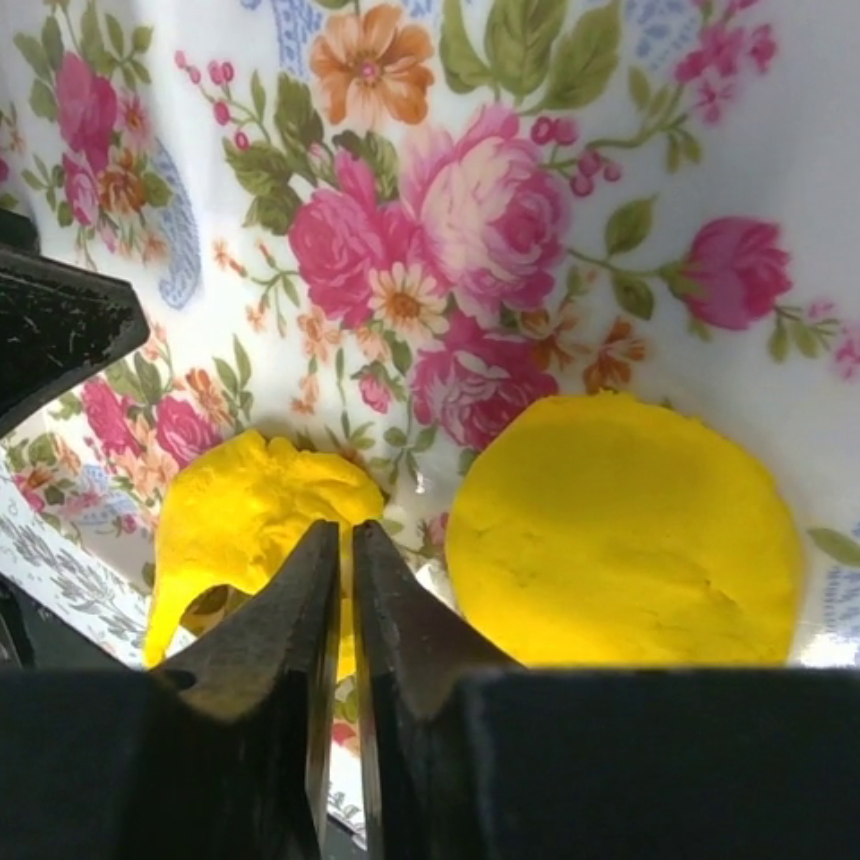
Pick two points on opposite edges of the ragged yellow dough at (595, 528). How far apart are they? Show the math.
Real size ≈ 6.0 cm
Endpoints: (448, 528), (792, 528)
Size in the image = 792 − 448 = 344 px
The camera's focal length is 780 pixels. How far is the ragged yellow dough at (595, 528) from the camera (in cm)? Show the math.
Depth = focal length × real size / size in the image = 780 × 6.0 / 344 = 13.6 cm
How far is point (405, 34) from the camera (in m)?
0.122
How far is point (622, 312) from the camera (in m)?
0.118
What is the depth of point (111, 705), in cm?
3.6
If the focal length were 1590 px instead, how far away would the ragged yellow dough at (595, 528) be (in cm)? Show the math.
Depth = focal length × real size / size in the image = 1590 × 6.0 / 344 = 27.7 cm
